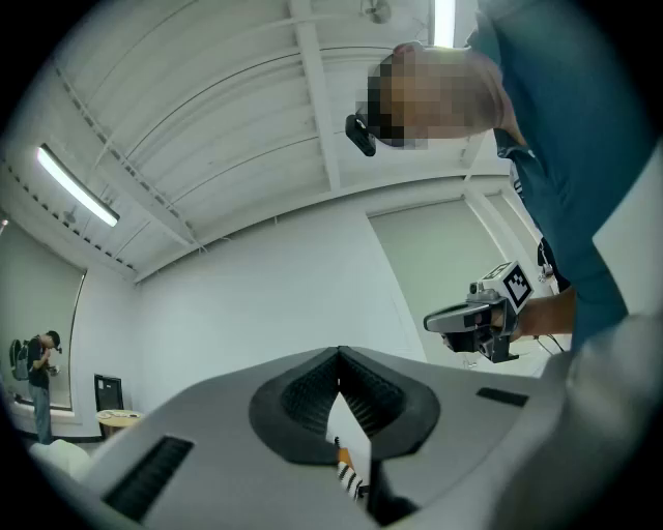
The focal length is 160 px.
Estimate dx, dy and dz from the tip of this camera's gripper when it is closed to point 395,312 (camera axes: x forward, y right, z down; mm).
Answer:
(969, 449, 286)

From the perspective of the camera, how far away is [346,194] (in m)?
1.48

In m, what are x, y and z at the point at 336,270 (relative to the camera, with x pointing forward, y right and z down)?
(1.280, 0.027, 0.038)

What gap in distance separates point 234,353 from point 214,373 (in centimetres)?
31.7

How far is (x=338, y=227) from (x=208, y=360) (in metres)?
1.79

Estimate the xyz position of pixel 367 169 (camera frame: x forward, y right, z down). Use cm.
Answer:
(140.3, 34.4, -97.4)

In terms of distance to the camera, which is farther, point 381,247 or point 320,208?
point 320,208

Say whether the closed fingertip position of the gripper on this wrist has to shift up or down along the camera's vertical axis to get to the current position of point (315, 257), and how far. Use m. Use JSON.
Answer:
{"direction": "up", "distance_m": 0.131}

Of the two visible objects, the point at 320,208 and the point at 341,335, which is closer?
the point at 341,335

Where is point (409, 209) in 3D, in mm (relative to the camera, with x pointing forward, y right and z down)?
(1584, 854, -630)

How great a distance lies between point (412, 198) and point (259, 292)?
1.83m

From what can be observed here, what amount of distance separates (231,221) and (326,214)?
1.07 m

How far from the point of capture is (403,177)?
1370 mm

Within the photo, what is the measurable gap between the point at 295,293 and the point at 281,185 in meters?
1.07

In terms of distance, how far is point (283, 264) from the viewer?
4.555 ft

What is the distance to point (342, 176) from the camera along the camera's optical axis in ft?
4.70

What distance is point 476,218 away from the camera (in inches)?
57.09

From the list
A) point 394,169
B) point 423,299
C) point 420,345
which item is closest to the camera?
point 420,345

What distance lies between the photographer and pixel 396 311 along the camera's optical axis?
1.08 meters

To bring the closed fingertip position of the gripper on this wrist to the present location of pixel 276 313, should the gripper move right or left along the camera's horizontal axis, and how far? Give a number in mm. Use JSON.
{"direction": "left", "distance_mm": 472}

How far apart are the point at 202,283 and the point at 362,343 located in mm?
1792

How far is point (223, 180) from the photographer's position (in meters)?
1.22

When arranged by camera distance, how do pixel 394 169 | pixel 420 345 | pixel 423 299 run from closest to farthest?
1. pixel 420 345
2. pixel 423 299
3. pixel 394 169

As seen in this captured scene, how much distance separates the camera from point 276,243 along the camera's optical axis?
150.1 centimetres

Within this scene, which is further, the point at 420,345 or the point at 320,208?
the point at 320,208

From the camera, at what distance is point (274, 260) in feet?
4.67

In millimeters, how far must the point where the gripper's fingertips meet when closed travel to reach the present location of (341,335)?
1051
